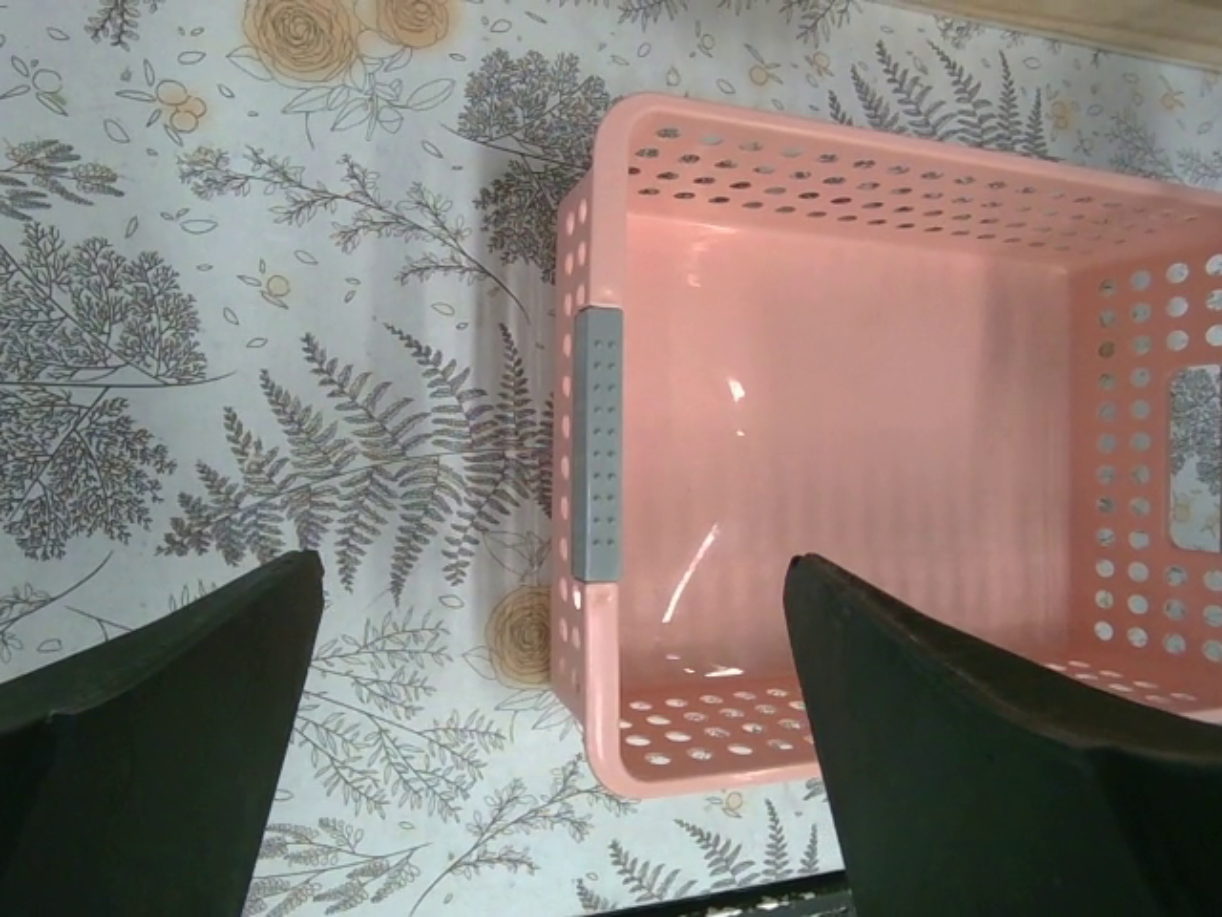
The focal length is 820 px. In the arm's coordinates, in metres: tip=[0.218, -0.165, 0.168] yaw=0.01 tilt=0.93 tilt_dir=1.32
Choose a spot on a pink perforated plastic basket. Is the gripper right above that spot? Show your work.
Pink perforated plastic basket: pixel (886, 319)
Where the gripper would land: (416, 524)
Error right in the image ≈ 0.210 m
Error up in the image ≈ 0.088 m
Image right, in the arm's axes = (cos(yaw), sin(yaw)) = (cos(0.01), sin(0.01)) = (1.000, 0.010)
Image up, in the arm's axes = (-sin(yaw), cos(yaw)) = (-0.010, 1.000)
Move = error right * image right + error up * image up = 0.210 * (1.000, 0.010) + 0.088 * (-0.010, 1.000) = (0.209, 0.090) m
New position = tip + move = (0.218, -0.165) + (0.209, 0.090) = (0.427, -0.075) m
Distance to move = sqrt(0.209^2 + 0.090^2) = 0.228 m
Lined up (within 0.02 m)? 0.228 >= 0.02, so no
